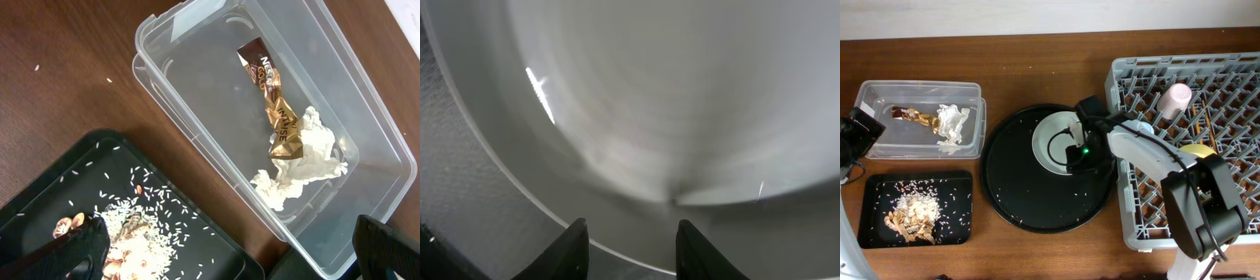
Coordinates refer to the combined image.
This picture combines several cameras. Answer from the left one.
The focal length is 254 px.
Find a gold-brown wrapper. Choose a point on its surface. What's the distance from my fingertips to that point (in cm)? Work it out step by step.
Where the fingertips would meet: at (230, 230), depth ≈ 9.5 cm
Gold-brown wrapper: at (273, 105), depth ≈ 32.3 cm
Ahead = object depth - fingertip depth = 32.3 - 9.5 = 22.8 cm
Right of the fingertips ≈ 5.2 cm
Down from the fingertips ≈ -7.9 cm
Total distance = sqrt(ahead^2 + right^2 + down^2) = sqrt(22.8^2 + 5.2^2 + (-7.9)^2) = 24.7 cm
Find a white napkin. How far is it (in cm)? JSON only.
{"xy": [307, 158], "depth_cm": 34.1}
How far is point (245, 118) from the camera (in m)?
0.34
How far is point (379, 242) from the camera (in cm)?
7.9
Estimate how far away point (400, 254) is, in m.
0.07
